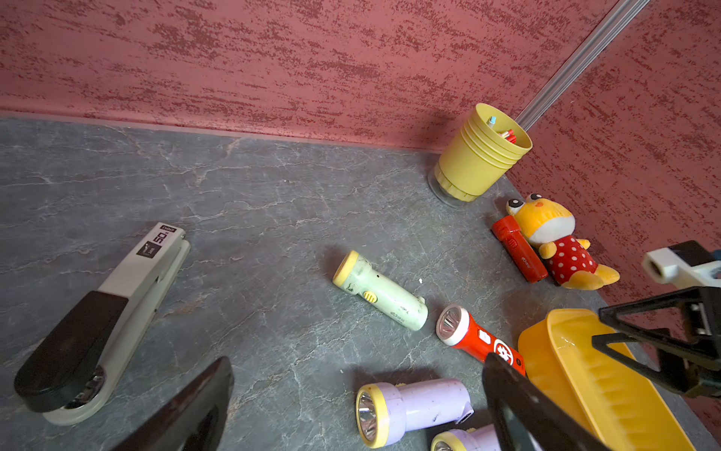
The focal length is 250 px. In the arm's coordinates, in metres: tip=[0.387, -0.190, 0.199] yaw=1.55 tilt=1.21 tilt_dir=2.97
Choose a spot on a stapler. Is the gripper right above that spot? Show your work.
Stapler: pixel (68, 376)
Going straight down, the gripper lands at: (281, 420)
Gap right in the image ≈ -0.138 m
Gap up in the image ≈ 0.011 m
Image right, in the arm's axes = (cos(yaw), sin(yaw)) = (cos(1.55), sin(1.55)) = (0.021, 1.000)
Image up, in the arm's axes = (-sin(yaw), cos(yaw)) = (-1.000, 0.021)
Move = gap right × image right + gap up × image up = -0.138 × (0.021, 1.000) + 0.011 × (-1.000, 0.021) = (-0.014, -0.138) m
Goal = tip + move = (0.387, -0.190) + (-0.014, -0.138) = (0.373, -0.328) m
Distance to move = √((-0.014)² + (-0.138)²) = 0.139 m
Lined up (within 0.02 m)? 0.139 ≥ 0.02, so no
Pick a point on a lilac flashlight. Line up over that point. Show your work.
Lilac flashlight: pixel (394, 409)
Going straight down, the gripper lands at: (281, 420)
Gap right in the image ≈ 0.092 m
Gap up in the image ≈ 0.007 m
Image right, in the arm's axes = (cos(yaw), sin(yaw)) = (cos(1.55), sin(1.55)) = (0.021, 1.000)
Image up, in the arm's axes = (-sin(yaw), cos(yaw)) = (-1.000, 0.021)
Move = gap right × image right + gap up × image up = 0.092 × (0.021, 1.000) + 0.007 × (-1.000, 0.021) = (-0.005, 0.092) m
Goal = tip + move = (0.387, -0.190) + (-0.005, 0.092) = (0.382, -0.098) m
Distance to move = √((-0.005)² + 0.092²) = 0.092 m
Lined up to begin with (within 0.02 m)? 0.092 ≥ 0.02, so no
